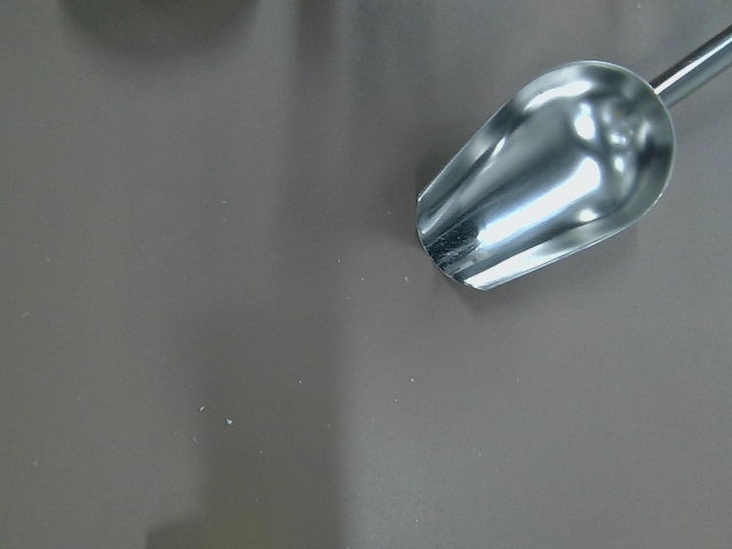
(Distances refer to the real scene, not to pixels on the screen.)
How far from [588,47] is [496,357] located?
20.3cm

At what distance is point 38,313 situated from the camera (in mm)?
340

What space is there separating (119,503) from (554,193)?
12.95 inches

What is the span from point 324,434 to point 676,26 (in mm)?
337

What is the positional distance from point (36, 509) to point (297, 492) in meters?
0.169

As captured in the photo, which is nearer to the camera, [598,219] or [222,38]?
[598,219]

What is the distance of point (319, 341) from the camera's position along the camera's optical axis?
33.3cm

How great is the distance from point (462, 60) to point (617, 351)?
0.675 feet

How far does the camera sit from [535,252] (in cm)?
30.6

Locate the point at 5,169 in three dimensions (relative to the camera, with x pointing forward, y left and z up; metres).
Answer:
(0.343, 0.236, 0.067)

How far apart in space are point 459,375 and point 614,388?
9.5 cm

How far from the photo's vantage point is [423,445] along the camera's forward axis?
12.93 inches

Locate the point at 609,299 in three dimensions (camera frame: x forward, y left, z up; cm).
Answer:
(32.6, -14.9, -1.6)

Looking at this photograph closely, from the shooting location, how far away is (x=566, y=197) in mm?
305

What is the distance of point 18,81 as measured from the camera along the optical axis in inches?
13.55

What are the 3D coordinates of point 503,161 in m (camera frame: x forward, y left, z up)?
(0.308, -0.079, 0.065)

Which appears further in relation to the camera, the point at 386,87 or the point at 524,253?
the point at 386,87

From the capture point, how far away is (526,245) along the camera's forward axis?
307 mm

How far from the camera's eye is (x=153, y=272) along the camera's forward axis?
338 millimetres

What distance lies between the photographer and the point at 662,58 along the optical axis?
32.9 centimetres

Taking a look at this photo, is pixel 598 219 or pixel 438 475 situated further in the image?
pixel 438 475
